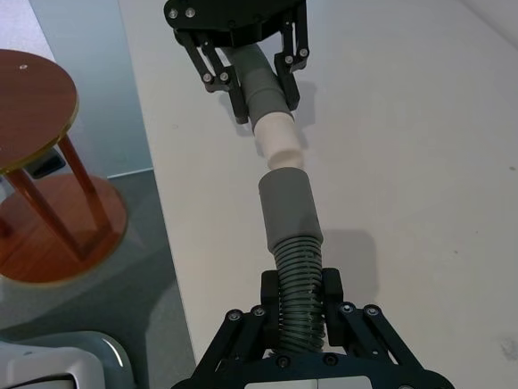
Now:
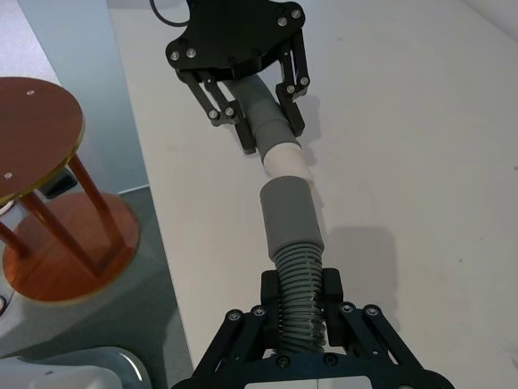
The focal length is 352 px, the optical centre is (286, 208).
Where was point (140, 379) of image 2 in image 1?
[121, 365]
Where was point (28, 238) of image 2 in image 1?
[11, 217]
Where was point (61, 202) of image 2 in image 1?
[48, 183]
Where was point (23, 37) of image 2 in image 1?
[15, 10]
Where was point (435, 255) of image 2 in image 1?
[431, 246]
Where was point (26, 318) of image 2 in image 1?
[5, 298]
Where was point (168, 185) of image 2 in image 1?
[168, 162]
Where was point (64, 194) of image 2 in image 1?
[52, 174]
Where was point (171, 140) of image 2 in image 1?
[173, 118]
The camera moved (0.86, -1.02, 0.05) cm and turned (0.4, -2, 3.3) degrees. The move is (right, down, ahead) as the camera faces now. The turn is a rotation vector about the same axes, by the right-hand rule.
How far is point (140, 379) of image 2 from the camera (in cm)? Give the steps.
Same point in image 1: (121, 365)
Lens distortion: small
Corrected for the turn = (121, 365) rotated by (-0.4, 2, -3.3) degrees = (144, 374)
Parallax in y = 374 - 379 = -5 px, too small to triangulate
Estimated depth ~ 74.5 cm
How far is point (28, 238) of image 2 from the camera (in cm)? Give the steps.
Same point in image 1: (11, 217)
Lens distortion: small
Corrected for the turn = (11, 217) rotated by (-0.4, 2, -3.3) degrees = (31, 234)
Parallax in y = 234 - 238 = -4 px, too small to triangulate
Estimated depth ~ 100.8 cm
